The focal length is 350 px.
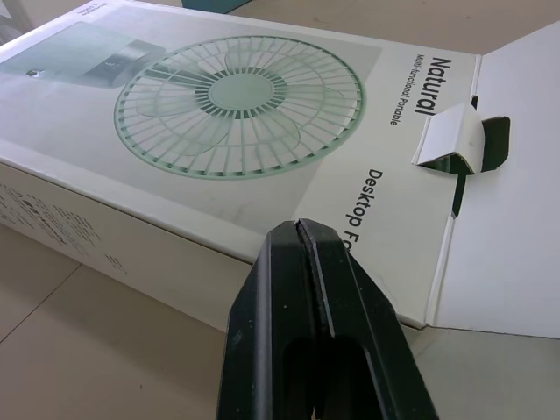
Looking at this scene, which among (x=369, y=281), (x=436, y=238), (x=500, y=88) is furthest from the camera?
(x=500, y=88)

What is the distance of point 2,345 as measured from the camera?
158 millimetres

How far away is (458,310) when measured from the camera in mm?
88

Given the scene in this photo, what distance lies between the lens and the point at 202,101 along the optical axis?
0.147m

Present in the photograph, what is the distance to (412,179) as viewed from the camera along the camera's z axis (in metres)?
0.117

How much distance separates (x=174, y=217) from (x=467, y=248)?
8.9 cm

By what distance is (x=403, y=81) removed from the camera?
0.508 ft

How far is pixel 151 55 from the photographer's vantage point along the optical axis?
0.567 feet

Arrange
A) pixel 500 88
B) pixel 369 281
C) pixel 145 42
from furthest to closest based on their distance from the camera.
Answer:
pixel 145 42 > pixel 500 88 > pixel 369 281

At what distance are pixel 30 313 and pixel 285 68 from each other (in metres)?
0.172

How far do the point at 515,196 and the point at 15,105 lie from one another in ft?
0.654

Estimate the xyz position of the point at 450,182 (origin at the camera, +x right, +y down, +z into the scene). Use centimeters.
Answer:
(5.8, -0.9, 11.6)

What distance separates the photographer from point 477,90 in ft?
0.485

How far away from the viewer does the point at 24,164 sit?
0.417 feet

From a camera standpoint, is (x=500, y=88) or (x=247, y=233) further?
(x=500, y=88)

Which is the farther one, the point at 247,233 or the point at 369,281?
the point at 247,233

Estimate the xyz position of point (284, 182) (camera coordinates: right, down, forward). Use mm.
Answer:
(2, -9, 117)

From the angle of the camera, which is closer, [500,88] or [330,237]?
[330,237]

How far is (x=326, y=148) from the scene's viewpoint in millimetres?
128

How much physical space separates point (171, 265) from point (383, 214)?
0.077m

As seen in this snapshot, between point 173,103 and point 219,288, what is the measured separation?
82mm

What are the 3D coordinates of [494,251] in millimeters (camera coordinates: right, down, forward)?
(61, 12, 97)
